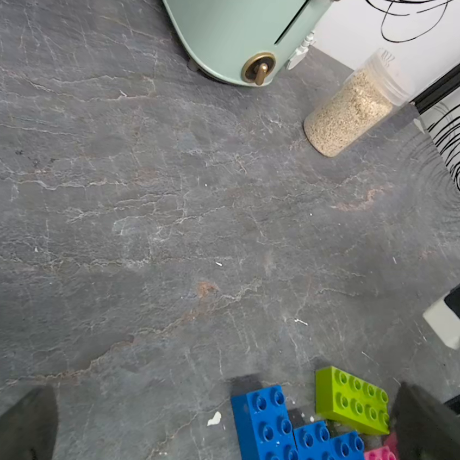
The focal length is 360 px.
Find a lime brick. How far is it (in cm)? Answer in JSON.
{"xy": [352, 402], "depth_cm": 28.6}
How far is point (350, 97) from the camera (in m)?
0.432
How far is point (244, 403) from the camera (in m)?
0.240
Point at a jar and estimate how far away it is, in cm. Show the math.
Pixel: (373, 93)
Opposite edges: (341, 88), (375, 125)
Apparent size = sqrt((375 - 341)^2 + (125 - 88)^2) = 50 px
Real size ≈ 5.9 cm
Distance = focal length * real size / apparent size = 360 * 5.9 / 50 = 42.5 cm
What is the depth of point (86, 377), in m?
0.209
